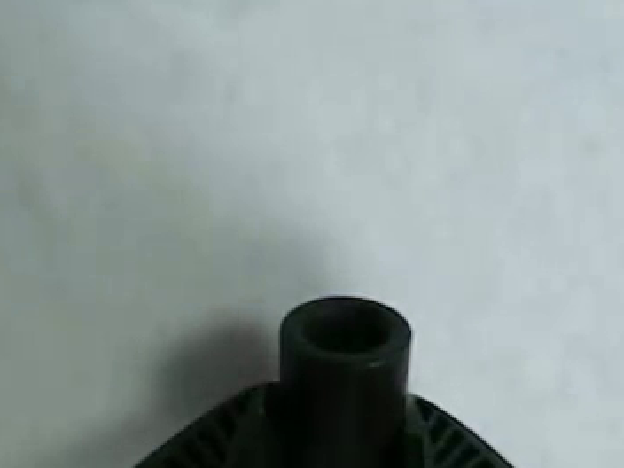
**Question:** Say the depth of the black cylindrical sleeve @ x=343, y=410.
A) 18.8 cm
B) 11.3 cm
**Answer:** B)

**Question:** How far does point x=330, y=160 lie from the point of view of this shot?
A) 44.6 cm
B) 13.8 cm
C) 24.8 cm
D) 7.6 cm
**Answer:** B)

**Question:** Let me know the depth of point x=146, y=190.
A) 13.3 cm
B) 7.1 cm
C) 25.2 cm
**Answer:** A)

**Question:** What's the depth to point x=11, y=454?
A) 26.1 cm
B) 12.9 cm
C) 53.1 cm
D) 6.3 cm
**Answer:** B)

